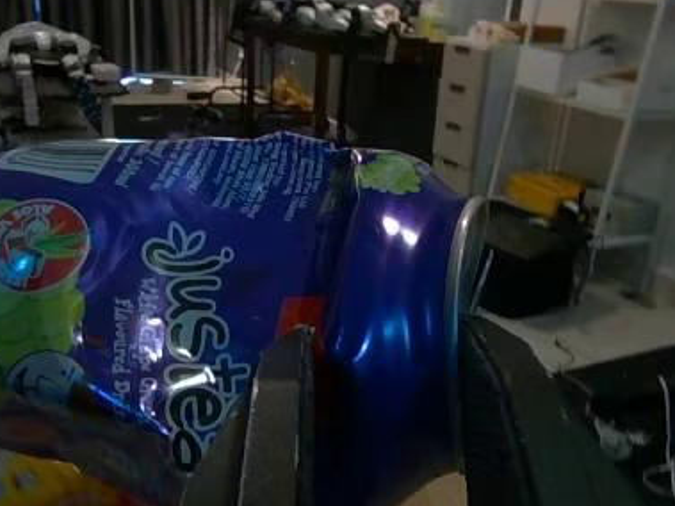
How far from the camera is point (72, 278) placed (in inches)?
4.79

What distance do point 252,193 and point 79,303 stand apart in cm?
3.5

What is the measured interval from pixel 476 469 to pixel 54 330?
0.230 feet

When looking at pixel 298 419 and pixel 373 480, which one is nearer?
pixel 298 419

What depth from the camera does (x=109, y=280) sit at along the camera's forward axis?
0.12 m

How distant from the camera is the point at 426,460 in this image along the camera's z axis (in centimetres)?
10.9

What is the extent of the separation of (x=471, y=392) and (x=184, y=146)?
0.247 feet

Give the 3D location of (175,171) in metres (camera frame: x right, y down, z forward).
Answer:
(-0.030, -0.015, 0.135)

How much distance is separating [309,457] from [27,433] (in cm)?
6.5

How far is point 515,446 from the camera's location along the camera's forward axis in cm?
7.8

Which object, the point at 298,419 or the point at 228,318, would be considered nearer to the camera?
the point at 298,419

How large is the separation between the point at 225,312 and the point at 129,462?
2.9 centimetres

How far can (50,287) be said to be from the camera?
121 millimetres

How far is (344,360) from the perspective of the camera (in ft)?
0.34

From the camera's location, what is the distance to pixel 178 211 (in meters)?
0.13

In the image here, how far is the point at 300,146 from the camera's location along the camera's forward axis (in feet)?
0.46

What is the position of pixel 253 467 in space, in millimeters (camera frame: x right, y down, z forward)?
(-9, 22, 76)

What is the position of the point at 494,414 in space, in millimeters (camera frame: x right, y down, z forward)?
(19, 19, 88)

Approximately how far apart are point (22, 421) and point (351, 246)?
0.206 feet

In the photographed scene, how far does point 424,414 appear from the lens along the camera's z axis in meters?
0.10
